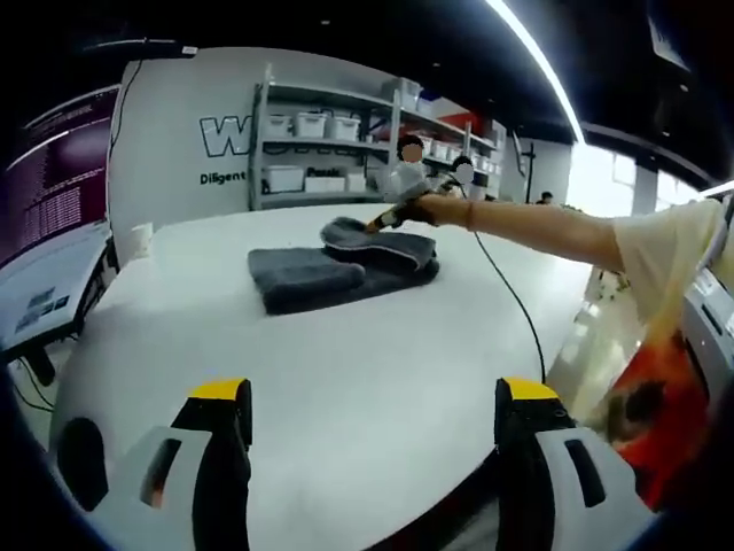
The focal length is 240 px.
How far off is the surface at (352, 483) from the surface at (289, 234) (cm)? Round it. -> It comes to 65 centimeters.
How far off is the surface at (312, 409) from the surface at (385, 419) (cm)? Round it. -> It comes to 6 centimeters.
How far off is the surface at (279, 94) from the surface at (227, 163) (cm)? Round it. -> It comes to 92 centimeters.
Report the depth value at the surface at (312, 409). Report lengths in cm. Round it. -> 19 centimeters.
Depth estimate for the surface at (227, 163), please. Report lengths in cm. Round it. -> The surface at (227, 163) sits about 209 centimeters away.
Order the surface at (289, 234) and the surface at (352, 483) by distance to the camera: which is closest? -> The surface at (352, 483), by the look of it.
Estimate the distance between the camera and the surface at (443, 124). Report lengths in cm. Round it. -> Close to 283 centimeters.
